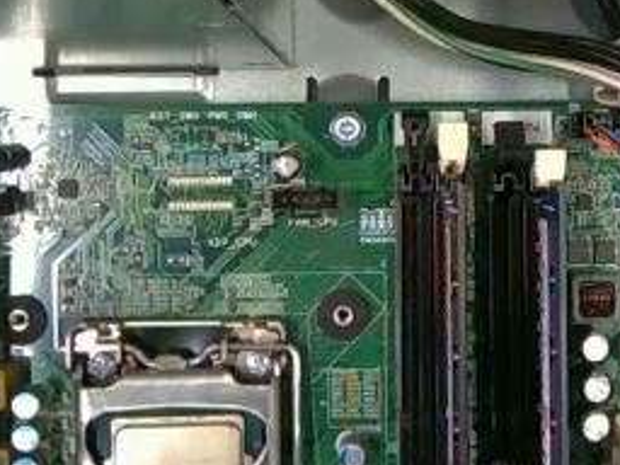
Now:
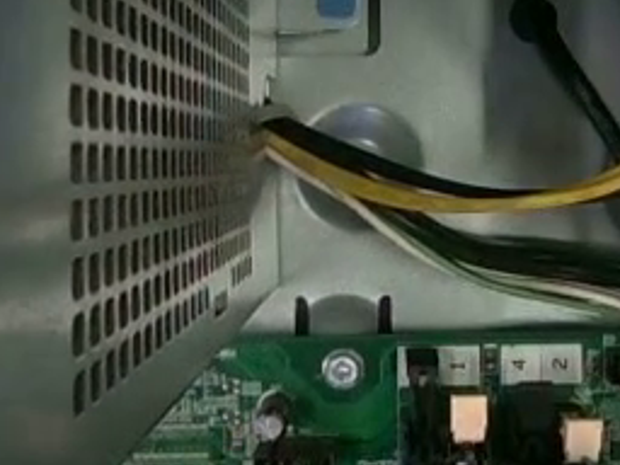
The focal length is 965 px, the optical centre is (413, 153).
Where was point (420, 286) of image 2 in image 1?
[413, 70]
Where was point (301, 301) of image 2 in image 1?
[311, 80]
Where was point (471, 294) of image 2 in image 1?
[457, 76]
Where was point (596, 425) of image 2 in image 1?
[562, 153]
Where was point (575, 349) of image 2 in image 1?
[545, 116]
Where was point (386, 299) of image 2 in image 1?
[384, 79]
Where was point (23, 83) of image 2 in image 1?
out of view
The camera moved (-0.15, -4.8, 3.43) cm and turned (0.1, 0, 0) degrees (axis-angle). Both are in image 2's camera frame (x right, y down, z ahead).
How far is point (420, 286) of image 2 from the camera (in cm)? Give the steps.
Same point in image 1: (413, 70)
Lens distortion: small
With the camera's turn undone = (413, 70) rotated by (-0.1, 0, 0) degrees = (413, 72)
Shift in y = 72 - 286 = -214 px
Pixels from centre = 72 - 153 = -81 px
Depth = (focal length * move down - pixels from centre * move ahead) / shift = (965 * (-4.8) - (-81) * 3.43) / (-214) = (-4632 - (-277.83)) / (-214) = -4354.17 / (-214) = 20.3 cm
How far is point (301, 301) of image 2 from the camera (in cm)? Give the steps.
Same point in image 1: (311, 80)
Lens distortion: small
With the camera's turn undone = (311, 80) rotated by (-0.1, 0, 0) degrees = (311, 82)
Shift in y = 82 - 301 = -219 px
Pixels from centre = 82 - 153 = -71 px
Depth = (focal length * move down - pixels from centre * move ahead) / shift = (965 * (-4.8) - (-71) * 3.43) / (-219) = (-4632 - (-243.53)) / (-219) = -4388.47 / (-219) = 20.0 cm
